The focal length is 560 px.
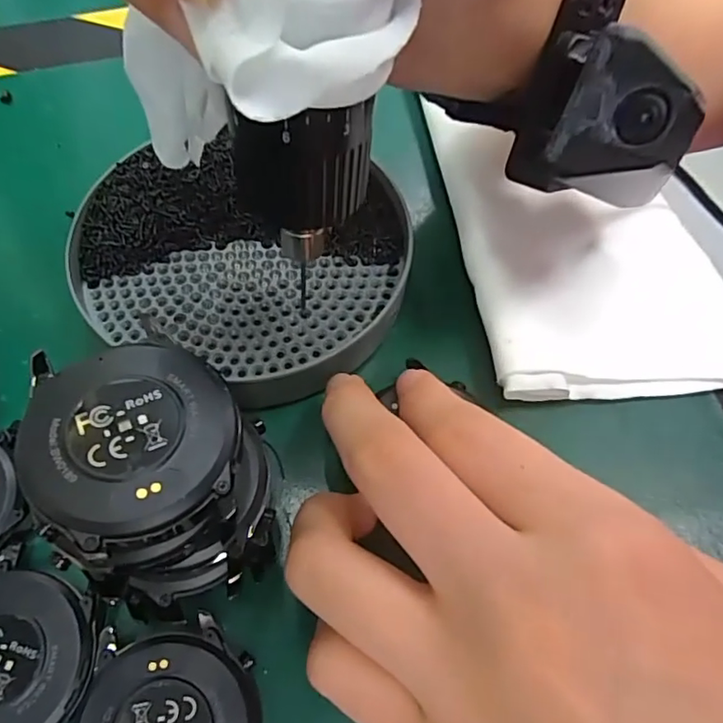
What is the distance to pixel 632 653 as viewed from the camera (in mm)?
90

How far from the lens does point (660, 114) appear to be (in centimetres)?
13.9

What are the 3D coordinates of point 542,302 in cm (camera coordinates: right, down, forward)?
(5.9, -1.8, 19.4)

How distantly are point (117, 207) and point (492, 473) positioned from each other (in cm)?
16.0

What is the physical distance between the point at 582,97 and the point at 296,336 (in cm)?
9.9

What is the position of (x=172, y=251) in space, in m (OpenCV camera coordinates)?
(-0.068, -0.038, 0.198)

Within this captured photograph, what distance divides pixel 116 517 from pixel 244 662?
61 mm

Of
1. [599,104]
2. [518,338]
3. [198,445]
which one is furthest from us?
[518,338]

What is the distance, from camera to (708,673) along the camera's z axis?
0.089 m

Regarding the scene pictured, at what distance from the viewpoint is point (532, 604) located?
94 mm

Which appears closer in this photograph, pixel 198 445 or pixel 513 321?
pixel 198 445

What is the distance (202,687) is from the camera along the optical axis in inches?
4.88

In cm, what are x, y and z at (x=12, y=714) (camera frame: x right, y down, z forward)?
(-8.4, 8.4, 11.7)

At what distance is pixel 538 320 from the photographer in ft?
0.618

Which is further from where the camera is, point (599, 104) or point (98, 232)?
point (98, 232)

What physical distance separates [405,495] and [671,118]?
103 mm

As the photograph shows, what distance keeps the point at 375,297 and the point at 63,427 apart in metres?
0.114

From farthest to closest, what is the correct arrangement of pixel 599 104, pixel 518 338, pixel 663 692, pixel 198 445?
pixel 518 338 > pixel 599 104 > pixel 198 445 > pixel 663 692

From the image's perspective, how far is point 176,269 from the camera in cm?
19.5

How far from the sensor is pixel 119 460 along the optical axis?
10.4 cm

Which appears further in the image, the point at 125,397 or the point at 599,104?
the point at 599,104

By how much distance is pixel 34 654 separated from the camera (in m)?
0.124
